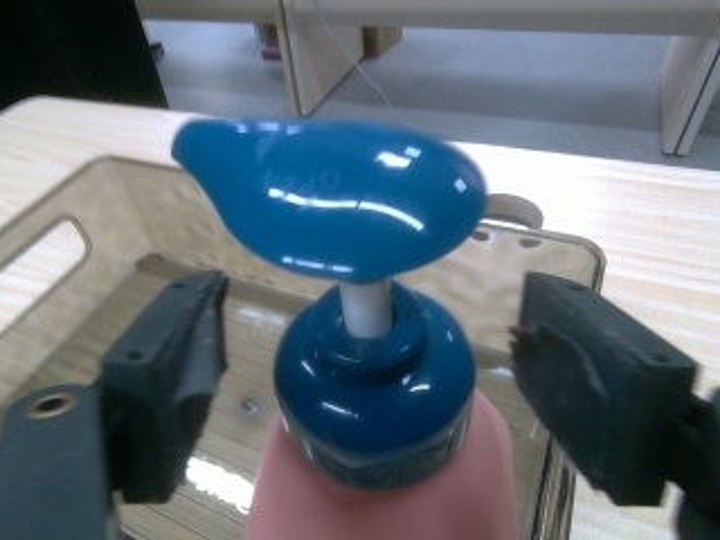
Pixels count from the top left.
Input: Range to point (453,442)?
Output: 0.091 m
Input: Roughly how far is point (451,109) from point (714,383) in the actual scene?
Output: 1.595 m
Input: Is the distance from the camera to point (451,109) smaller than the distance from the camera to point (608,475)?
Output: No
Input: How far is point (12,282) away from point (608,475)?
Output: 0.360 m
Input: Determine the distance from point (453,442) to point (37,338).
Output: 0.250 m
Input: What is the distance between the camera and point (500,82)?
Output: 1.812 m
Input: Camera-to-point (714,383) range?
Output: 0.228 m
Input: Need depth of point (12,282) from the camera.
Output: 0.311 m
